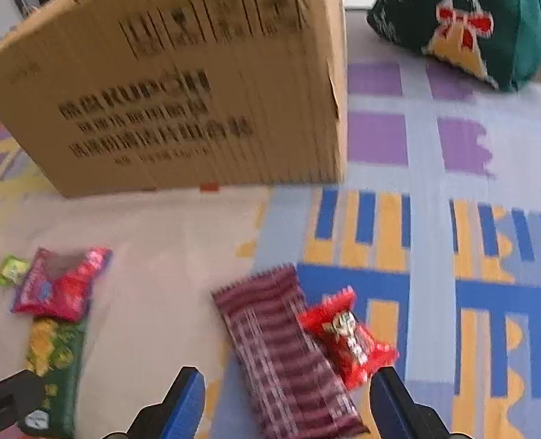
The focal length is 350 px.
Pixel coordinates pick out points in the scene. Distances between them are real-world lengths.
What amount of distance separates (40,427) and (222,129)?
0.199 m

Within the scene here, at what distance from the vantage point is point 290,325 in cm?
16.1

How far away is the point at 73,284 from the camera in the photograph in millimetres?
196

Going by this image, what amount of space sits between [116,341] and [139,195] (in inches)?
4.40

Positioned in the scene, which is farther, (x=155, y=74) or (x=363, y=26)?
(x=363, y=26)

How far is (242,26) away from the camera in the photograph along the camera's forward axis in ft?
0.447

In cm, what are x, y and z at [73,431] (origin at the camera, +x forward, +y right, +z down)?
(14.7, -11.2, 11.1)

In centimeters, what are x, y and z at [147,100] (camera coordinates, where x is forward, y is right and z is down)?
(17.8, -6.6, -6.6)

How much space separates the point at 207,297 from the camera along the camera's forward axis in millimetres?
189

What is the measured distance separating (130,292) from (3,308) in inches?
5.21

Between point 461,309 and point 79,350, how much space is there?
216 millimetres

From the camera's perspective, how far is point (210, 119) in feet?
0.607

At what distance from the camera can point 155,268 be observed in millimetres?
208

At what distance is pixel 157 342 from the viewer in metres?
0.177

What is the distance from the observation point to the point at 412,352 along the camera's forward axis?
0.149 metres

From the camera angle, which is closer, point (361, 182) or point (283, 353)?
point (283, 353)

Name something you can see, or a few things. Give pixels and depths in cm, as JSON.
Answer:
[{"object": "dark striped packet", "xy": [288, 371], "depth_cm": 14.6}, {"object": "small red candy packet", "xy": [347, 337], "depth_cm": 14.5}]

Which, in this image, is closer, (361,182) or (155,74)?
(155,74)
